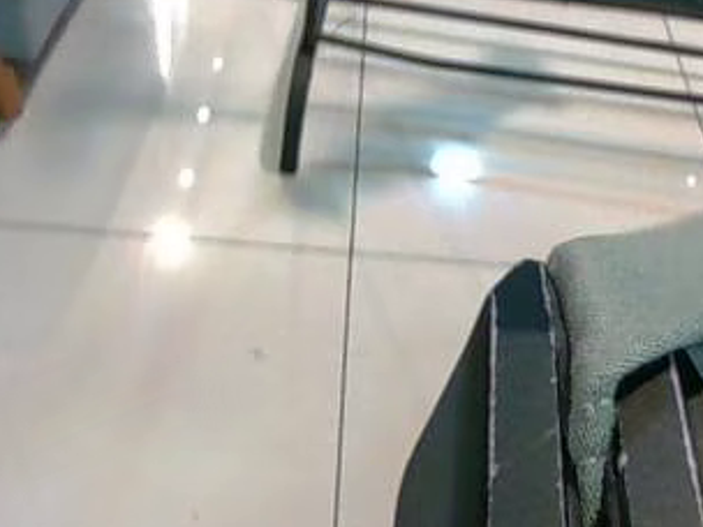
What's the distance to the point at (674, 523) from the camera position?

6.9 centimeters, roughly.

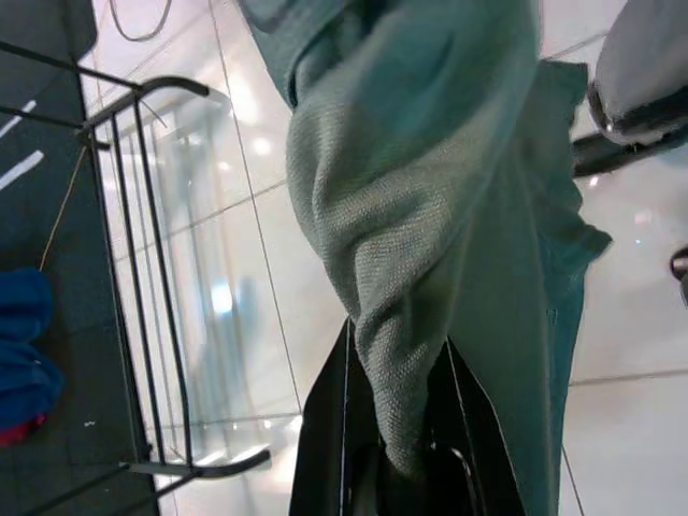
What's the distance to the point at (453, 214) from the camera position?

7.2 centimeters, roughly.

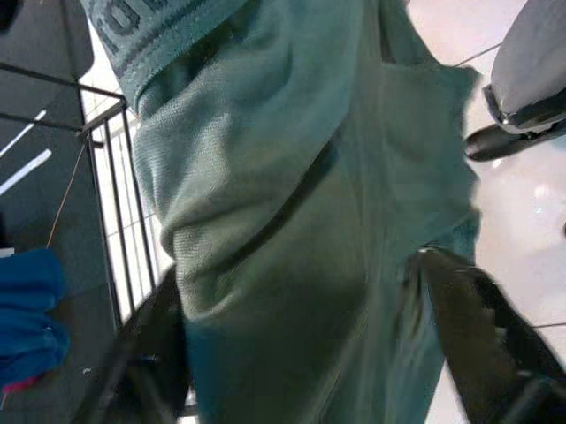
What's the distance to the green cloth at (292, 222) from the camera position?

8.2 centimeters, roughly.

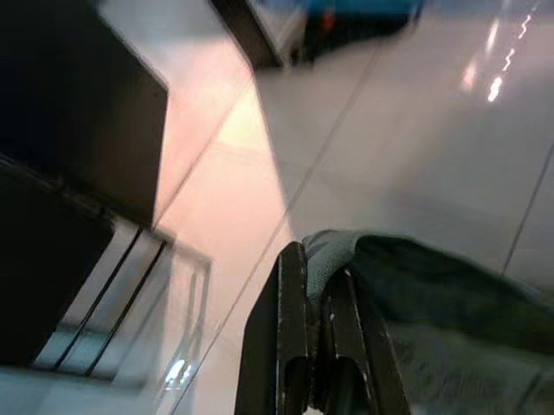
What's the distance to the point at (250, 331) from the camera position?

7.3 centimeters, roughly.

